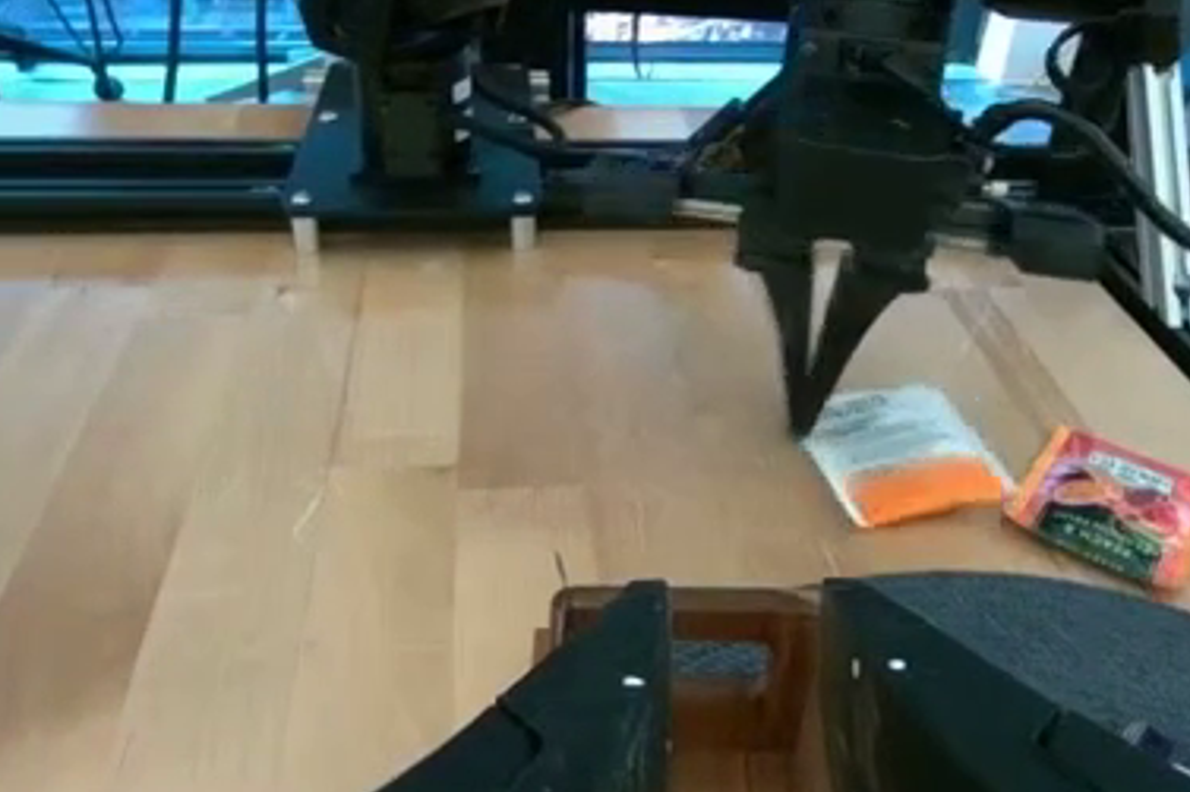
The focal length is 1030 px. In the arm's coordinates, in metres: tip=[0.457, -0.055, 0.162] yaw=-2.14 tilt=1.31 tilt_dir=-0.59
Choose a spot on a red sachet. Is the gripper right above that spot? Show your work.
Red sachet: pixel (1109, 493)
Spot straight below the gripper: below the picture
Gap right in the picture ≈ 0.168 m
Gap up in the picture ≈ 0.222 m
Picture right, in the arm's axes = (cos(yaw), sin(yaw)) = (cos(-2.14), sin(-2.14)) = (-0.539, -0.842)
Picture up, in the arm's axes = (-sin(yaw), cos(yaw)) = (0.842, -0.539)
Move = gap right · picture right + gap up · picture up = 0.168 · (-0.539, -0.842) + 0.222 · (0.842, -0.539) = (0.096, -0.261) m
Target = tip + move = (0.457, -0.055) + (0.096, -0.261) = (0.553, -0.316) m
Distance to move = √(0.096² + (-0.261)²) = 0.278 m
Lined up (within 0.02 m)? 0.278 ≥ 0.02, so no
